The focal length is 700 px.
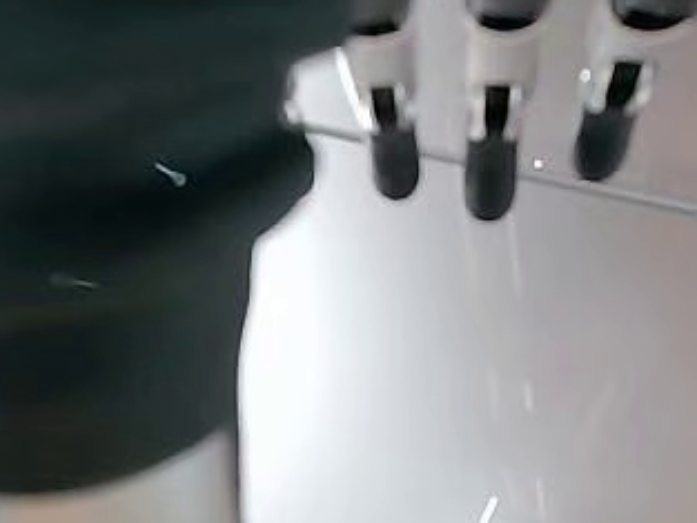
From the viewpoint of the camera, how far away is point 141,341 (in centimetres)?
6.4

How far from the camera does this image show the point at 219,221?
0.209 ft

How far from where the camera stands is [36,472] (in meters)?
0.067

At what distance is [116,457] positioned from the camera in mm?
68

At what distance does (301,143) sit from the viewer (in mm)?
69

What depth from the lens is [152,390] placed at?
0.067 metres

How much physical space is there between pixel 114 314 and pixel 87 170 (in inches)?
0.48

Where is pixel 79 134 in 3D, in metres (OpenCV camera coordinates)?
(-0.020, -0.009, 0.056)

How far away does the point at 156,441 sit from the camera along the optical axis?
69 mm

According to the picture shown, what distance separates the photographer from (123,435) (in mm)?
67

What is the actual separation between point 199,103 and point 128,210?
1.0 centimetres

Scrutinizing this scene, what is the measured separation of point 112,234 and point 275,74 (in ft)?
0.062

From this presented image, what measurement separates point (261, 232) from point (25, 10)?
0.084 feet

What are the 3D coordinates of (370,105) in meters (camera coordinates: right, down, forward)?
(0.005, -0.034, 0.163)

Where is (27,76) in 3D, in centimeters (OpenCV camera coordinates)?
(-2.2, -1.2, 5.2)

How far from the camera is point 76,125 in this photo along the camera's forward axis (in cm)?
5.6
